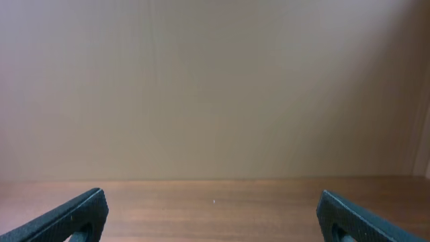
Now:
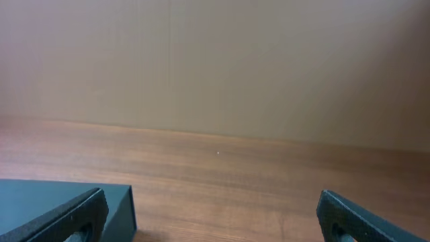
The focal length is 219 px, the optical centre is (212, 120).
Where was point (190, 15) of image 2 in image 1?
[175, 78]
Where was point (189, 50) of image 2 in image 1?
[177, 107]
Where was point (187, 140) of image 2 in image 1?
[184, 190]
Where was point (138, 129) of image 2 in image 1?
[136, 182]
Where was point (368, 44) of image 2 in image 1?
[336, 87]
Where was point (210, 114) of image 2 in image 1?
[203, 161]
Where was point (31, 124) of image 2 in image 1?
[31, 189]
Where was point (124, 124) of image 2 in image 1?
[122, 178]
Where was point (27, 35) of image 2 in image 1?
[24, 106]
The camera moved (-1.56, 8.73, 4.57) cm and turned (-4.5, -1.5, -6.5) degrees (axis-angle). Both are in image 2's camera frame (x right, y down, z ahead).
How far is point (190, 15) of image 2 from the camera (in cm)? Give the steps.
Match in image 1: (175, 78)
Lens distortion: small
Without the rotation = (175, 78) rotated by (4.5, 1.5, 6.5) degrees = (186, 56)
Shift in y = 56 - 15 = 41 px
Pixels from centre = 56 - 120 = -64 px
Depth = (focal length · move down - pixels from centre · move ahead) / shift = (219 · 8.73 - (-64) · 4.57) / 41 = (1911.87 - (-292.48)) / 41 = 2204.35 / 41 = 53.8 cm
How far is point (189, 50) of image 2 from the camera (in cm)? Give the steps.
Match in image 1: (177, 107)
Lens distortion: small
Without the rotation = (177, 107) rotated by (4.5, 1.5, 6.5) degrees = (185, 86)
Shift in y = 86 - 50 = 36 px
Pixels from centre = 86 - 120 = -34 px
Depth = (focal length · move down - pixels from centre · move ahead) / shift = (219 · 8.73 - (-34) · 4.57) / 36 = (1911.87 - (-155.38)) / 36 = 2067.25 / 36 = 57.4 cm
